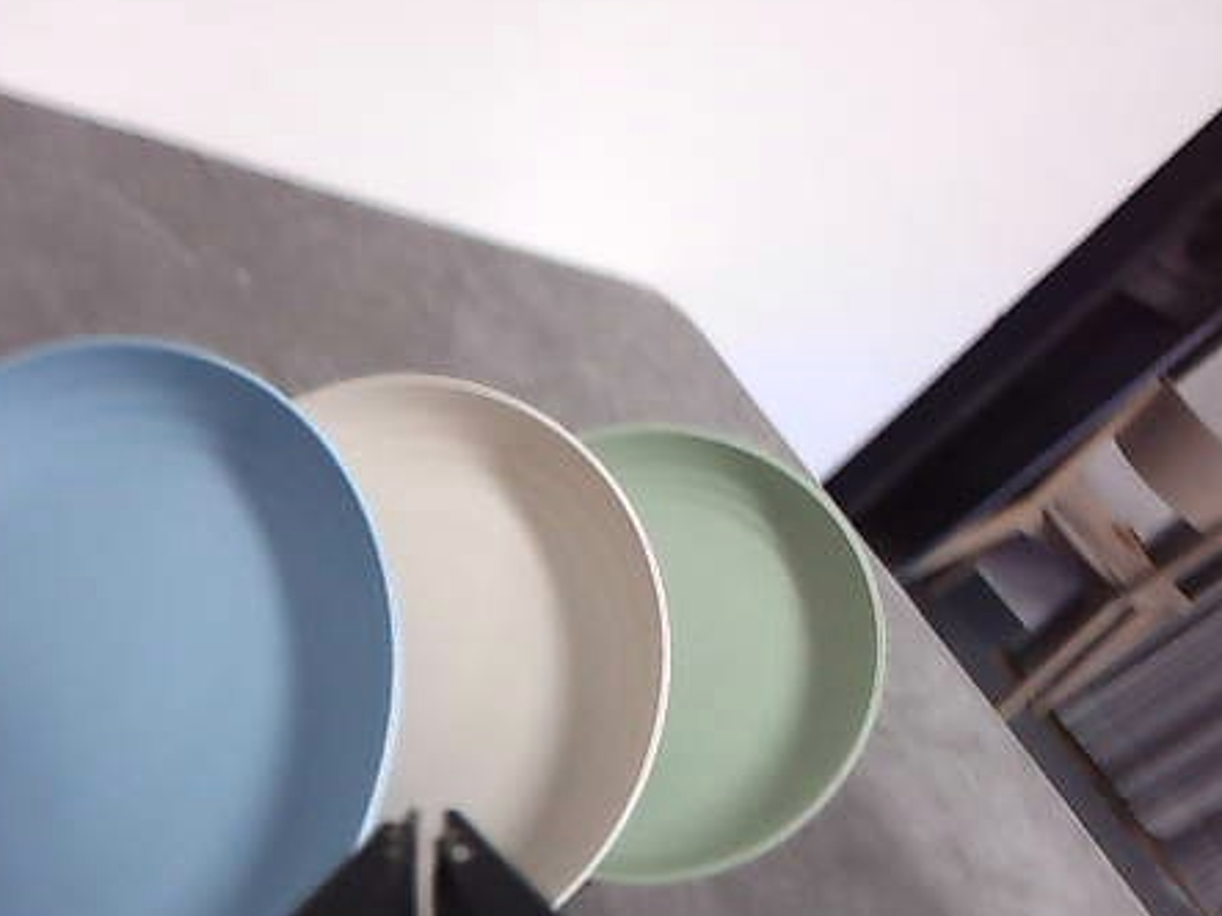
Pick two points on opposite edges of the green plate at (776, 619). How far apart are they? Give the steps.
Physical size ≈ 17.7 cm
Edge pixels: (732, 442), (745, 858)
Apparent size = √((745 - 732)² + (858 - 442)²) = 416 px
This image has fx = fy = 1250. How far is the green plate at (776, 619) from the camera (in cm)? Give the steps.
Depth = focal length · physical size / apparent size = 1250 · 17.7 / 416 = 53.2 cm
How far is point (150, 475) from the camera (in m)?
0.363
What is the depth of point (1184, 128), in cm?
131.8
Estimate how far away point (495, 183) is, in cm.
94.3
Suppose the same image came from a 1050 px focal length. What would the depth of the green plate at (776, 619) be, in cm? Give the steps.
Depth = focal length · physical size / apparent size = 1050 · 17.7 / 416 = 44.7 cm
